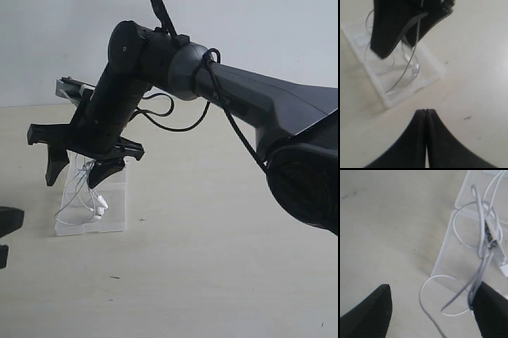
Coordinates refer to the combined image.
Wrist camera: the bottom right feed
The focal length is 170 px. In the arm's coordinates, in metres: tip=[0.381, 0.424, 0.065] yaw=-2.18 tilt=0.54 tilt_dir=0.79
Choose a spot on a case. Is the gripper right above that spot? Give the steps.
Case: at (453, 243)
Going straight down, the gripper lands at: (467, 261)
Offset right in the picture ≈ -0.018 m
Offset up in the picture ≈ 0.018 m
Picture right, in the arm's axes = (cos(yaw), sin(yaw)) = (cos(-2.18), sin(-2.18)) = (-0.572, -0.820)
Picture up, in the arm's axes = (-sin(yaw), cos(yaw)) = (0.820, -0.572)
Move = offset right × picture right + offset up × picture up = -0.018 × (-0.572, -0.820) + 0.018 × (0.820, -0.572) = (0.025, 0.004) m
Target = tip + move = (0.381, 0.424) + (0.025, 0.004) = (0.406, 0.428) m
Length of the move = √(0.025² + 0.004²) = 0.025 m
Lined up (within 0.02 m)? 0.025 ≥ 0.02, so no
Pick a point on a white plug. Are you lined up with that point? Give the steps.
White plug: at (507, 270)
Going straight down, the gripper lands at: (467, 261)
Offset right in the picture ≈ 0.039 m
Offset up in the picture ≈ -0.001 m
Picture right, in the arm's axes = (cos(yaw), sin(yaw)) = (cos(-2.18), sin(-2.18)) = (-0.572, -0.820)
Picture up, in the arm's axes = (-sin(yaw), cos(yaw)) = (0.820, -0.572)
Move = offset right × picture right + offset up × picture up = 0.039 × (-0.572, -0.820) + (-0.001) × (0.820, -0.572) = (-0.023, -0.031) m
Target = tip + move = (0.381, 0.424) + (-0.023, -0.031) = (0.358, 0.393) m
Length of the move = √((-0.023)² + (-0.031)²) = 0.039 m
Lined up (within 0.02 m)? 0.039 ≥ 0.02, so no
